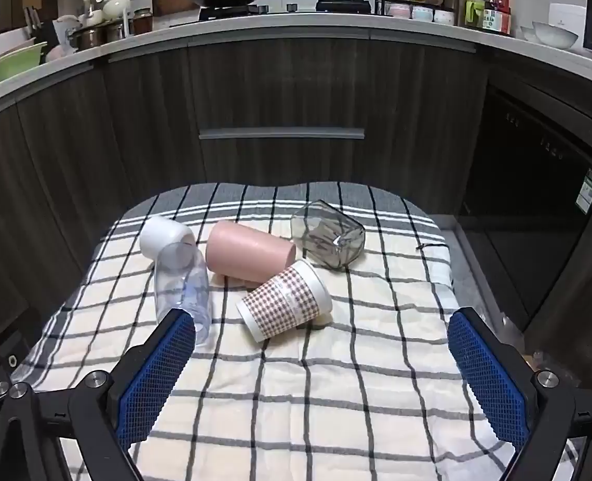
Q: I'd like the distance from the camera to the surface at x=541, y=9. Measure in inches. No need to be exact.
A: 26 inches
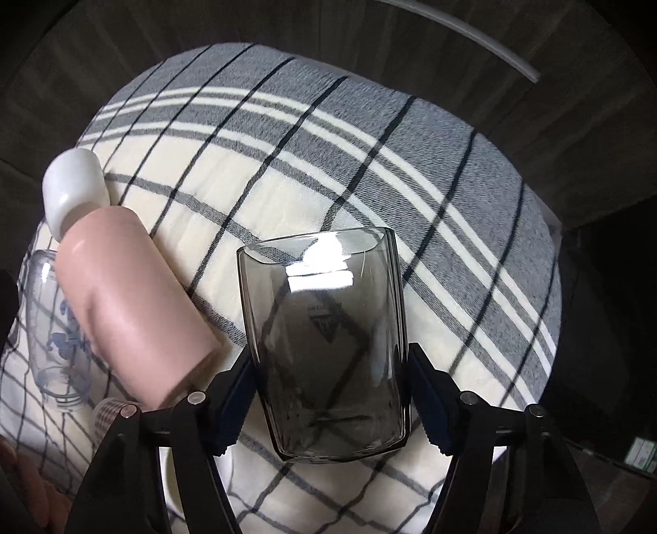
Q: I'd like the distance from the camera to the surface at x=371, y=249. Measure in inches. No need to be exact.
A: 4 inches
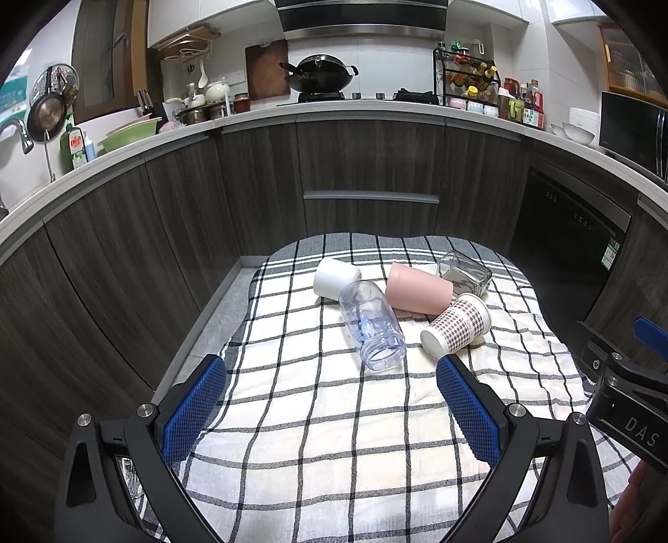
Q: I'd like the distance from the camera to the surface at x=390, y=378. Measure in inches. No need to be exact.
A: 13 inches
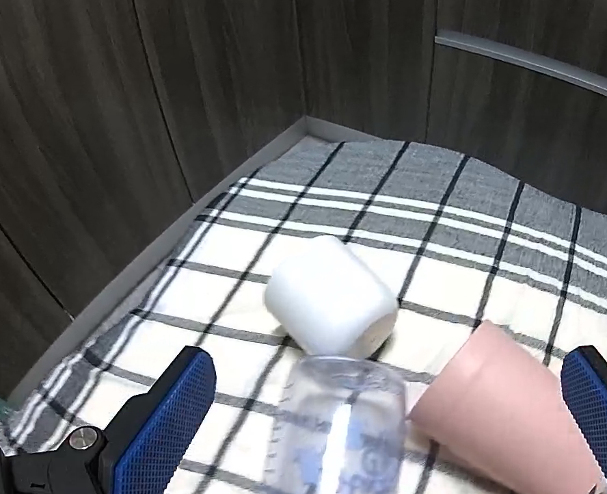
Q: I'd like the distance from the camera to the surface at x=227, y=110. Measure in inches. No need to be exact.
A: 38 inches
